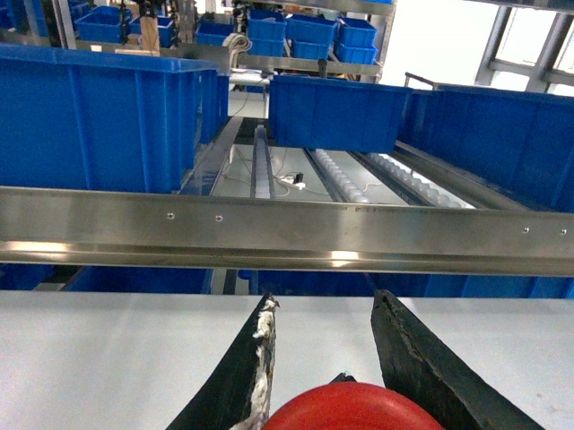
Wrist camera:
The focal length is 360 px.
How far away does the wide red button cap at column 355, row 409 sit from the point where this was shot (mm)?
65 millimeters
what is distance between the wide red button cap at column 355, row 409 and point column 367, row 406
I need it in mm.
2 millimeters
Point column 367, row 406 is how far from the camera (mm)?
66 millimeters
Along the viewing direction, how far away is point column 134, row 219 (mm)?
419 millimeters
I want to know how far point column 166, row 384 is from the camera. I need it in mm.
409 millimeters
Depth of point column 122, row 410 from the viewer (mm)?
379 millimeters
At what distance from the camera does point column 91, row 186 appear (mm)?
417 millimeters
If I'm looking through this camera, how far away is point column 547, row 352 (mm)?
511 millimeters
